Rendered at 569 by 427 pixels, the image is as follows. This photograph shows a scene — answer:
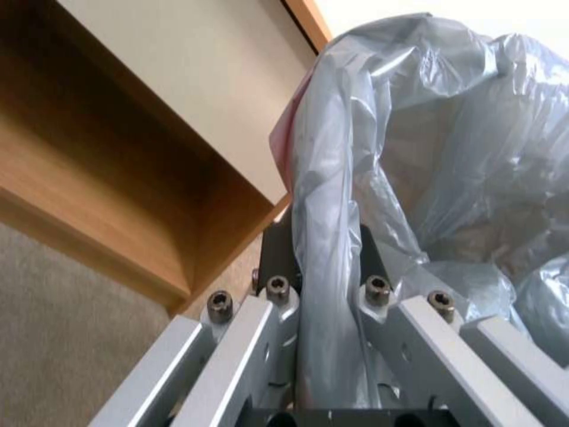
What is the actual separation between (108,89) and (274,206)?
1.260 feet

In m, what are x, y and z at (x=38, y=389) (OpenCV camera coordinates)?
(-0.295, 0.159, 0.345)

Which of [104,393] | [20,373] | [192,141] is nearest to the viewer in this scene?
[20,373]

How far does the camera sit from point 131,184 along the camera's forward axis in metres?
0.497

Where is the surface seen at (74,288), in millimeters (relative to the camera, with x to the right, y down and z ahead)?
(-307, 82, 421)

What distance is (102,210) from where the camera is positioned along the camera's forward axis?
1.417 ft

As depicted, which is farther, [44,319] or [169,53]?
[44,319]

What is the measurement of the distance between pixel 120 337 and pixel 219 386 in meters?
0.462

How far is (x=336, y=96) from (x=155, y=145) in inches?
21.80

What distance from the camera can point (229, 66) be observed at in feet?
0.963

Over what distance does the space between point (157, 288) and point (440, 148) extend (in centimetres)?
45.7

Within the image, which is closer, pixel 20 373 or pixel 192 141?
pixel 20 373

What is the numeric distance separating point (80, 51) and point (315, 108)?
1.973 feet

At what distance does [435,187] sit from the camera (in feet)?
0.571

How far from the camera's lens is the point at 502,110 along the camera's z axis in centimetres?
14.7

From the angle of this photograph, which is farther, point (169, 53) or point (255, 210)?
point (255, 210)

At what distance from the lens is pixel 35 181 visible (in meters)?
0.374

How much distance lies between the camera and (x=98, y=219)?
0.419m

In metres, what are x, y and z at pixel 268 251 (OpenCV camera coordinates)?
(-0.006, 0.012, 0.118)

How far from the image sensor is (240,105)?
0.318 metres

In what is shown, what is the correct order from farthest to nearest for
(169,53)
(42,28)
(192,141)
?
1. (192,141)
2. (42,28)
3. (169,53)

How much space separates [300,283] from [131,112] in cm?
58.5

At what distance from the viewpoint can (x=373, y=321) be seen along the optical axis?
93 millimetres
